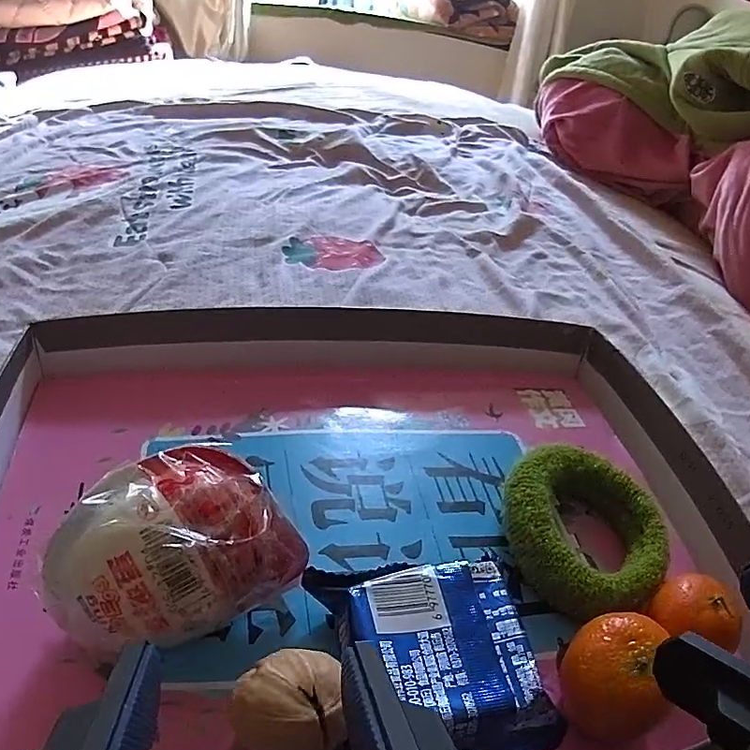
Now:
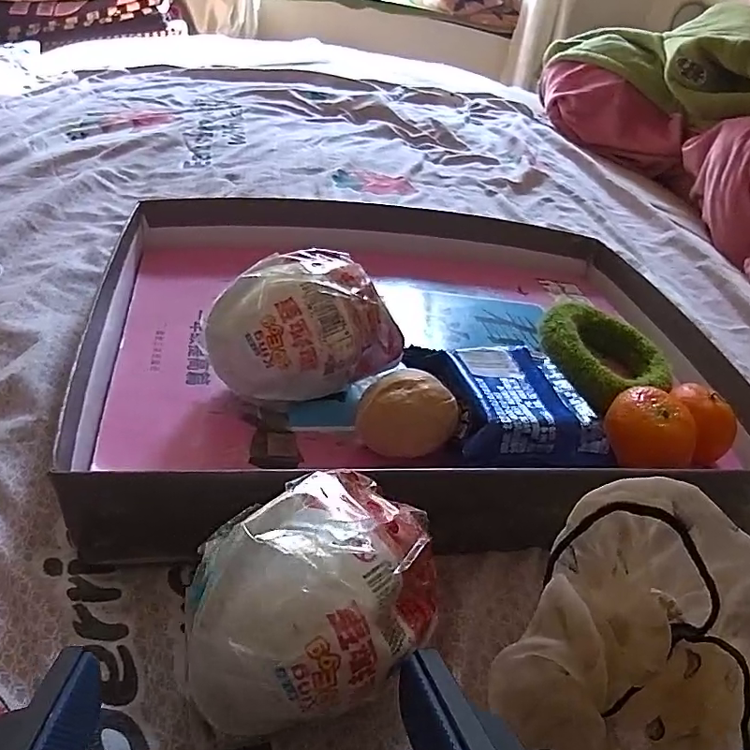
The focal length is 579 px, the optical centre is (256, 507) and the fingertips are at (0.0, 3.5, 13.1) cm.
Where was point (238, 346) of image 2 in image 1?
[74, 607]
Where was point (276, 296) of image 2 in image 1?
[109, 549]
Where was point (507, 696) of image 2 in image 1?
out of view
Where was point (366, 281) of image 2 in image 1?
[240, 502]
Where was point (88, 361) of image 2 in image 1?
out of view
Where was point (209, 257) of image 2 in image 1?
[113, 389]
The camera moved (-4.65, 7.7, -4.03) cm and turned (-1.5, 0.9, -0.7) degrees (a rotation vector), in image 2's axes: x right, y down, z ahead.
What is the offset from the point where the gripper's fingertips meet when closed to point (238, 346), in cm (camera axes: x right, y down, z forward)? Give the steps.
Same point in image 1: (74, 607)
Lens distortion: small
With the camera's turn undone = (74, 607) rotated by (1.5, -0.9, 0.7) degrees = (64, 590)
Parallax in y = 590 - 346 = 244 px
Pixels from centre = 590 - 507 = 83 px
Depth = (focal length * move down - pixels from centre * move ahead) / parallax = (579 * 7.7 - 83 * (-4.03)) / 244 = (4458.3 - (-334.49)) / 244 = 4792.79 / 244 = 19.6 cm
Right of the camera ~ -0.6 cm
Down from the camera ~ -5.6 cm
Offset = (right, down, depth) - fingertips = (-0.6, -5.6, 19.6) - (0.0, 3.5, 13.1) = (-0.6, -9.1, 6.5) cm
If I closed now, would that point be between the fingertips? no
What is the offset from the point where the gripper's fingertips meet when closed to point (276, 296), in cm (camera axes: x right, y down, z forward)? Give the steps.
Same point in image 1: (109, 549)
Lens distortion: small
With the camera's turn undone = (109, 549) rotated by (1.5, -0.9, 0.7) degrees = (99, 532)
Parallax in y = 532 - 296 = 236 px
Pixels from centre = 532 - 507 = 25 px
Depth = (focal length * move down - pixels from centre * move ahead) / parallax = (579 * 7.7 - 25 * (-4.03)) / 236 = (4458.3 - (-100.75)) / 236 = 4559.05 / 236 = 19.3 cm
Right of the camera ~ 0.7 cm
Down from the camera ~ -7.4 cm
Offset = (right, down, depth) - fingertips = (0.7, -7.4, 19.3) - (0.0, 3.5, 13.1) = (0.7, -10.9, 6.2) cm
If I closed now, would that point be between the fingertips? no
